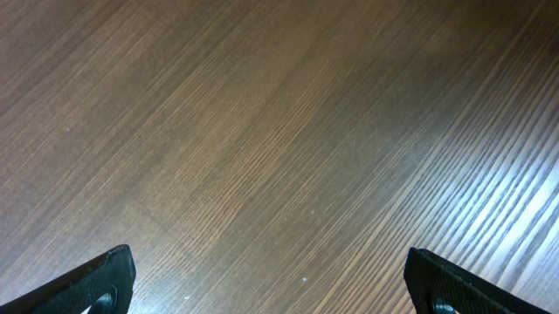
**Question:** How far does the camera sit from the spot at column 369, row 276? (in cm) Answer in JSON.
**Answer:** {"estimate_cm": 28.6}

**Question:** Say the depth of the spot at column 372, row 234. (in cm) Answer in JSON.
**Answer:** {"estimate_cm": 29.2}

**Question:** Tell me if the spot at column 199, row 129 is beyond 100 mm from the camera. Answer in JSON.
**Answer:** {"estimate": true}

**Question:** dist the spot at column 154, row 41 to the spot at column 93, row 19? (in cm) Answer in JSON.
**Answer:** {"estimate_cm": 7.9}

